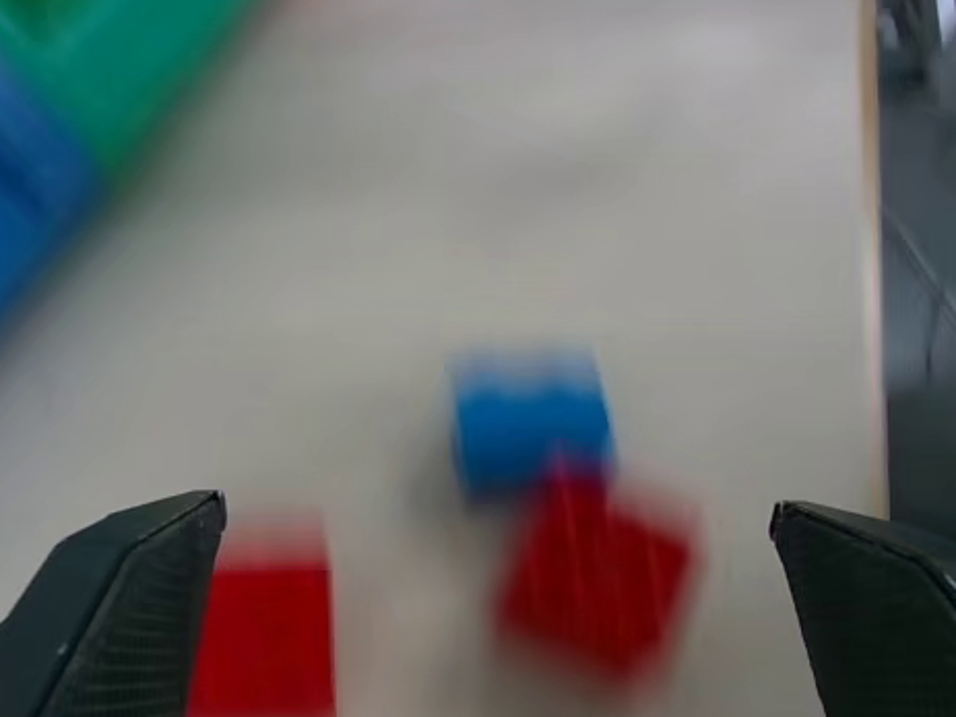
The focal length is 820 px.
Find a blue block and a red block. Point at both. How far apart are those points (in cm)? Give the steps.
Blue block: at (529, 418), depth ≈ 17.5 cm
Red block: at (595, 571), depth ≈ 15.1 cm
Gap across the image ≈ 3.1 cm
Depth gap = 17.5 − 15.1 = 2.4 cm
Total distance = √(gap across the image² + depth gap²) = √(3.1² + 2.4²) = 3.9 cm
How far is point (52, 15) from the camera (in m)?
0.199
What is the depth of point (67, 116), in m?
0.181
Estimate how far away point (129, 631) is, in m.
0.072
